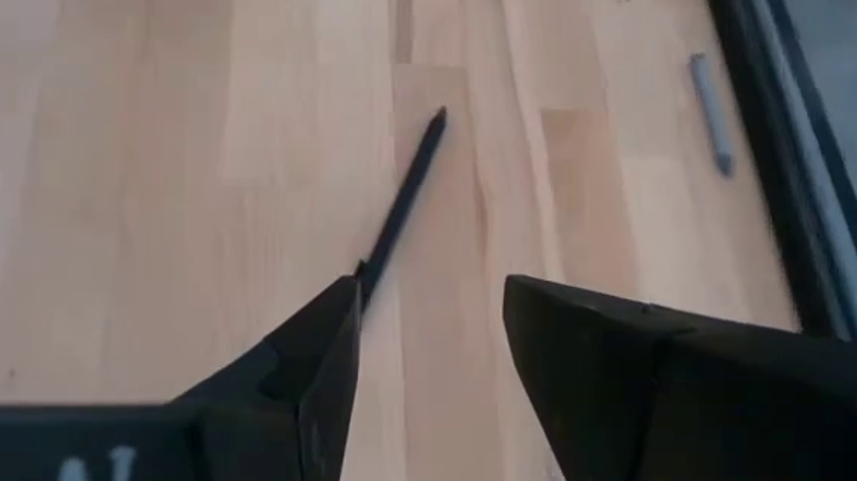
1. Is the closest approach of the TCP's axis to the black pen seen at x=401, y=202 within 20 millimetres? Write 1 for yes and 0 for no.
0
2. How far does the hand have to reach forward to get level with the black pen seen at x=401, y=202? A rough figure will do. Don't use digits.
One hundred sixty-three millimetres
